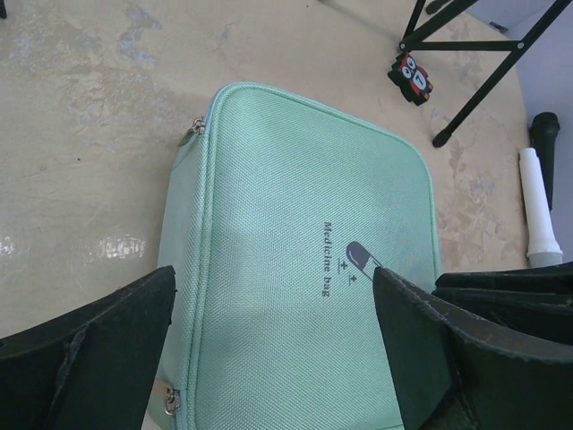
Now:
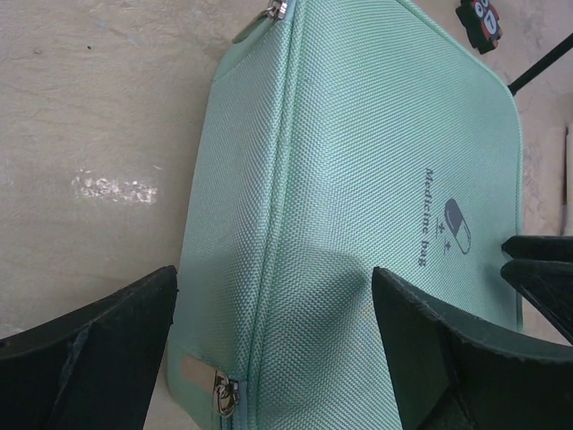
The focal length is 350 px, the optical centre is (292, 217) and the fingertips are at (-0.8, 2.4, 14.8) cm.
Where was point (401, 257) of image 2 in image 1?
[304, 292]
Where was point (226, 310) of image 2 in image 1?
[174, 333]
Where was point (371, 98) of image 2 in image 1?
[273, 178]
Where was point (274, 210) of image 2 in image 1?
[201, 267]
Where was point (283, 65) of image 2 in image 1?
[204, 165]
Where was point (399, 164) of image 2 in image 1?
[300, 222]
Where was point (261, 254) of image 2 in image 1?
[195, 297]
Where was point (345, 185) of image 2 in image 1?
[254, 243]
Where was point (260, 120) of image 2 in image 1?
[191, 204]
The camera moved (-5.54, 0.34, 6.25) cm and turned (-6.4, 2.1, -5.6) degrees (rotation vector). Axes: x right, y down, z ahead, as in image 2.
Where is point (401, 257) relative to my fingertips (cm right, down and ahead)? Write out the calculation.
Match in image 1: (304, 292)
Lens distortion: small
Without the rotation = (304, 292) rotated by (6.4, -2.1, 5.6) degrees = (286, 252)
Parallax in x = 286 − 401 = -115 px
Pixels from centre = 286 − 292 = -6 px
Depth = (focal length × move right − pixels from centre × move ahead) / parallax = (350 × (-5.54) − (-6) × 6.25) / (-115) = (-1939 − (-37.5)) / (-115) = -1901.5 / (-115) = 16.5 cm
Right of the camera = (x − centre x) × depth / focal length = (401 − 292) × 16.5 / 350 = 5.1 cm
Down from the camera = (y − centre y) × depth / focal length = (257 − 217) × 16.5 / 350 = 1.9 cm
From the fingertips = (right, down, depth) − fingertips = (5.1, 1.9, 16.5) − (-0.8, 2.4, 14.8) = (5.9, -0.5, 1.7) cm
Between the fingers? no
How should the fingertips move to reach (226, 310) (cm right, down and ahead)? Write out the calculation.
Match in image 1: (174, 333)
Lens distortion: small
Without the rotation = (174, 333) rotated by (6.4, -2.1, 5.6) degrees = (154, 280)
Parallax in x = 154 − 226 = -72 px
Pixels from centre = 154 − 292 = -138 px
Depth = (focal length × move right − pixels from centre × move ahead) / parallax = (350 × (-5.54) − (-138) × 6.25) / (-72) = (-1939 − (-862.5)) / (-72) = -1076.5 / (-72) = 15.0 cm
Right of the camera = (x − centre x) × depth / focal length = (226 − 292) × 15.0 / 350 = -2.8 cm
Down from the camera = (y − centre y) × depth / focal length = (310 − 217) × 15.0 / 350 = 4.0 cm
From the fingertips = (right, down, depth) − fingertips = (-2.8, 4.0, 15.0) − (-0.8, 2.4, 14.8) = (-2.0, 1.6, 0.2) cm
Between the fingers? maybe
